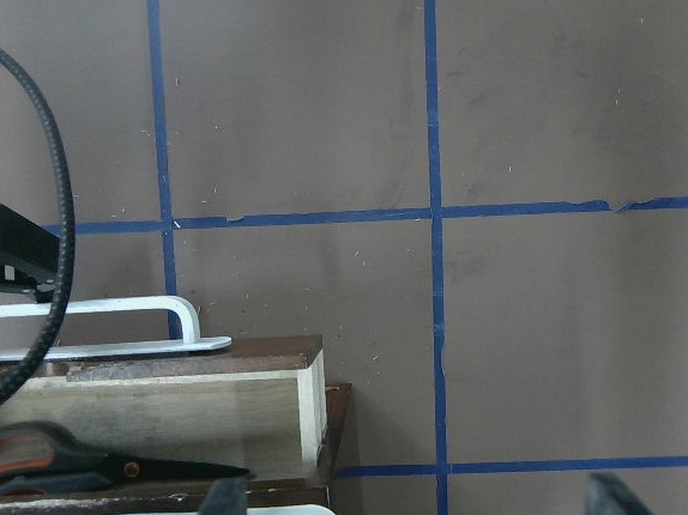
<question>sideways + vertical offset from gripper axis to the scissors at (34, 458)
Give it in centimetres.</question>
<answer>25 centimetres left and 8 centimetres down.</answer>
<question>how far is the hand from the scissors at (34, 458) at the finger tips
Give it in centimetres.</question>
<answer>34 centimetres.</answer>
